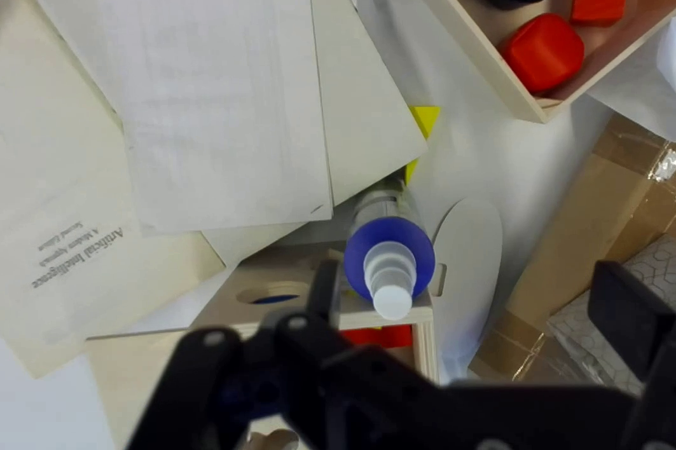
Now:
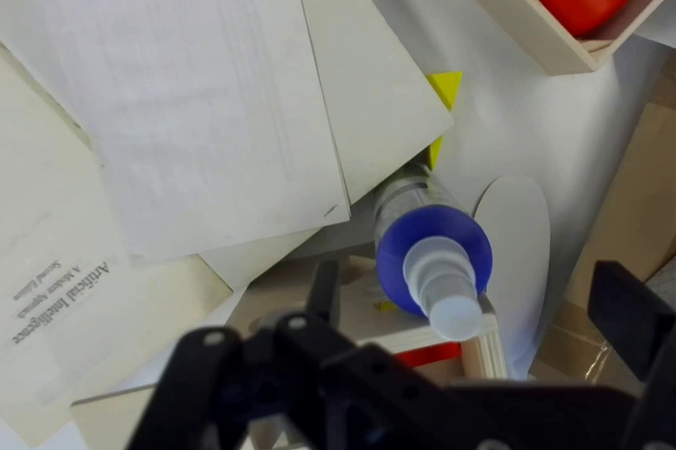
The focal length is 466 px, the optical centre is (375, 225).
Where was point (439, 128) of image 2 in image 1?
[415, 152]
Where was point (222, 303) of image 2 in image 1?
[215, 275]
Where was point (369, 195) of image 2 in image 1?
[350, 200]
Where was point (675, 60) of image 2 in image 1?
[617, 121]
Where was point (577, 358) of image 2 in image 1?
[509, 359]
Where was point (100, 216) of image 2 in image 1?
[121, 189]
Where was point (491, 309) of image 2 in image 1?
[429, 303]
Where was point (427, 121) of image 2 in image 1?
[405, 144]
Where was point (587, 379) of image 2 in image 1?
[515, 378]
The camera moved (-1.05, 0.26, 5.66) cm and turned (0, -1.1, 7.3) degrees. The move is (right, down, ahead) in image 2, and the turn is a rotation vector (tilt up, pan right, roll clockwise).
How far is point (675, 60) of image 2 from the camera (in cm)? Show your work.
Same point in image 1: (617, 121)
Lens distortion: small
Without the rotation = (617, 121) rotated by (0, 1.1, -7.3) degrees = (613, 89)
Shift in x = 613 - 675 = -62 px
Pixels from centre = 613 - 375 = 238 px
Depth = (focal length * move right - pixels from centre * move ahead) / shift = (466 * (-1.05) - 238 * 5.66) / (-62) = (-489.3 - 1347.08) / (-62) = -1836.38 / (-62) = 29.6 cm
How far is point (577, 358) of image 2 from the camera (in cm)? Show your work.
Same point in image 1: (509, 359)
Lens distortion: small
Without the rotation = (509, 359) rotated by (0, 1.1, -7.3) degrees = (535, 341)
Shift in x = 535 - 577 = -42 px
Pixels from centre = 535 - 375 = 160 px
Depth = (focal length * move right - pixels from centre * move ahead) / shift = (466 * (-1.05) - 160 * 5.66) / (-42) = (-489.3 - 905.6) / (-42) = -1394.9 / (-42) = 33.2 cm
